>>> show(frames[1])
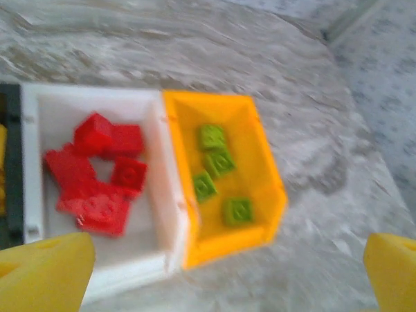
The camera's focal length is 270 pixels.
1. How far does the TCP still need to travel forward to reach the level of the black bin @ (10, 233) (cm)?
6.8 cm.
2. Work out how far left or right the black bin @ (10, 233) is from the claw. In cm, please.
Left: 14.7 cm.
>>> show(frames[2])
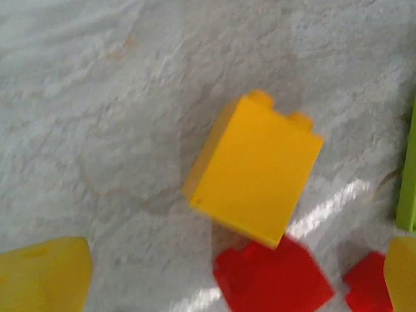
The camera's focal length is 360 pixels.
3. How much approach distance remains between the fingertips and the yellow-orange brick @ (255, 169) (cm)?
2.6 cm.
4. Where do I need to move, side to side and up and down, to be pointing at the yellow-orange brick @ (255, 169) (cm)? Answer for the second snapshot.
Right: 0.5 cm; up: 1.0 cm.
